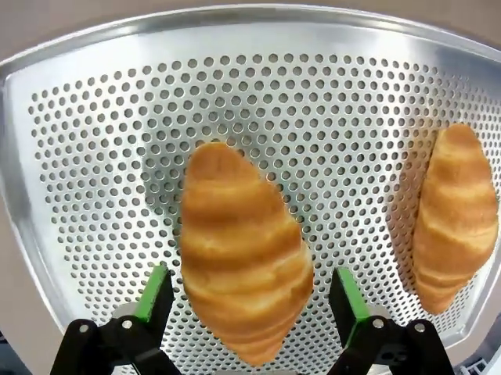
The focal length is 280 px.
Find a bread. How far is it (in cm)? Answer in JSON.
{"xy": [247, 267], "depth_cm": 12.2}
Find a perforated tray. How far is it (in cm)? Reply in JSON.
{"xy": [334, 98], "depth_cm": 14.3}
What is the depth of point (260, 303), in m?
0.12
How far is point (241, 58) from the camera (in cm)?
13.2
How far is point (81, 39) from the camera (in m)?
0.11
